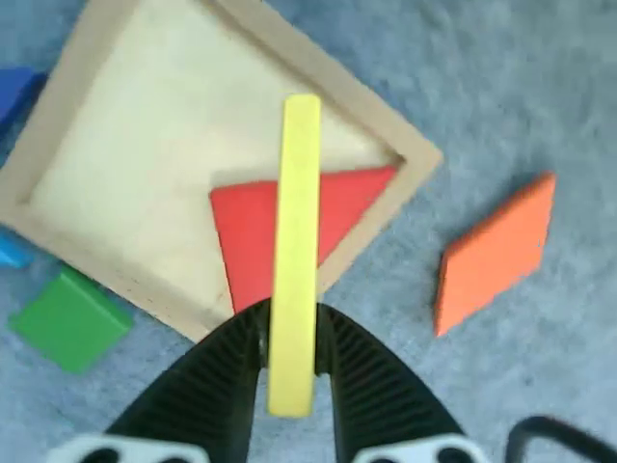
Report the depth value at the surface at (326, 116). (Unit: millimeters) 154
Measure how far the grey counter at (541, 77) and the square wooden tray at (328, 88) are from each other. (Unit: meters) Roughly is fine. 0.08
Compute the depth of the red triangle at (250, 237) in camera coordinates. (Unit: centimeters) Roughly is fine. 16
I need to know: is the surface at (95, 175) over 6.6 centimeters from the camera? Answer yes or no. Yes.
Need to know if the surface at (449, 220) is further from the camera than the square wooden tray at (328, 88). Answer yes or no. Yes.
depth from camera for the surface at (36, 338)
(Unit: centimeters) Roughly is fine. 18
